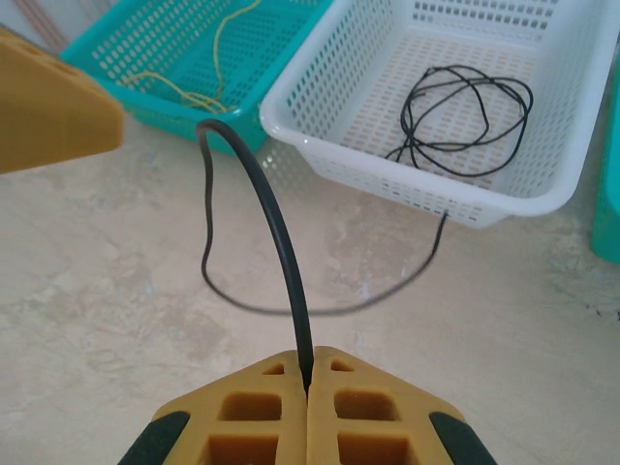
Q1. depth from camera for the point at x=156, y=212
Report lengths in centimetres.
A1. Approximately 44.3 cm.

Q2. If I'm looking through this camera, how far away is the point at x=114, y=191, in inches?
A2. 18.4 in or so.

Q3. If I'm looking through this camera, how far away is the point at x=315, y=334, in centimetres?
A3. I'd say 35.1 cm.

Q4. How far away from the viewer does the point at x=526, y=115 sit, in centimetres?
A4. The point at x=526, y=115 sits about 40.7 cm away.

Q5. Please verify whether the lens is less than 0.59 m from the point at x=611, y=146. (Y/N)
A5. Y

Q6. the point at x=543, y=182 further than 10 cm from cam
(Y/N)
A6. Y

